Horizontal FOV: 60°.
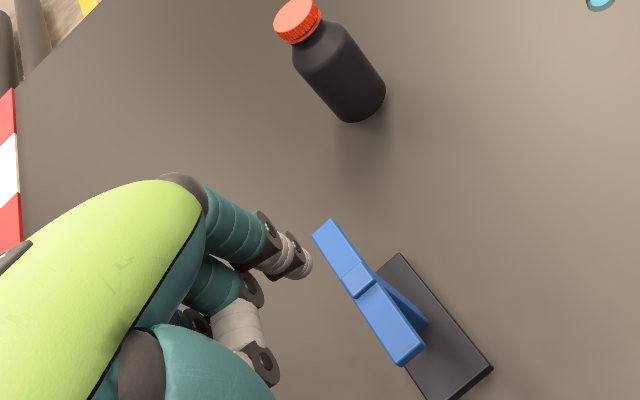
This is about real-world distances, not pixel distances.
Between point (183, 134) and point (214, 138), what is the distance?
0.07 meters

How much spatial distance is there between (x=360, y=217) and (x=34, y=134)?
86.6 cm

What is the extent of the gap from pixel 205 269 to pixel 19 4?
4.97 metres

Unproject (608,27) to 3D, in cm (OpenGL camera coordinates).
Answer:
(26.2, 15.7, -50.0)

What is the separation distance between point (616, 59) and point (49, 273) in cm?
51.0

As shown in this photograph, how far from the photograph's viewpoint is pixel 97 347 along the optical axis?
8.6 centimetres

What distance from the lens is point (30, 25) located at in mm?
3903

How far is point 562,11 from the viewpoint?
538 millimetres

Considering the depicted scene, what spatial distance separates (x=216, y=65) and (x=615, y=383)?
0.69m

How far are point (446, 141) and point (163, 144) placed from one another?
1.519 ft

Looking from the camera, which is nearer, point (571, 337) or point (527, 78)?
point (571, 337)

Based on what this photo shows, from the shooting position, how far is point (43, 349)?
8.0 cm

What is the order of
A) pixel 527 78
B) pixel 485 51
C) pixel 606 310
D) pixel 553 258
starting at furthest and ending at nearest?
pixel 485 51 > pixel 527 78 > pixel 553 258 > pixel 606 310

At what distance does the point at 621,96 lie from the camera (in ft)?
1.51

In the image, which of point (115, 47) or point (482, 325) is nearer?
point (482, 325)

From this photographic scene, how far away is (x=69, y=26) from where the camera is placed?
4.09m

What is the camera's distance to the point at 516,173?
0.48 meters

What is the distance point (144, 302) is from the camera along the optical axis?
0.10m

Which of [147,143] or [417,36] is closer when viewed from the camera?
[417,36]

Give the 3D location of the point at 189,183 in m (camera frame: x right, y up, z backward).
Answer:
(-0.033, 0.004, -0.141)

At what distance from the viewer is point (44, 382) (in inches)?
3.01

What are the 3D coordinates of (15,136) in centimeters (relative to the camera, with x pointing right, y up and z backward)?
(-64.6, 13.5, -117.0)

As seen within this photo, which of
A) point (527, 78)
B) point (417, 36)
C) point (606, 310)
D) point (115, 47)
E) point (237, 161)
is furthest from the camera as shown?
point (115, 47)
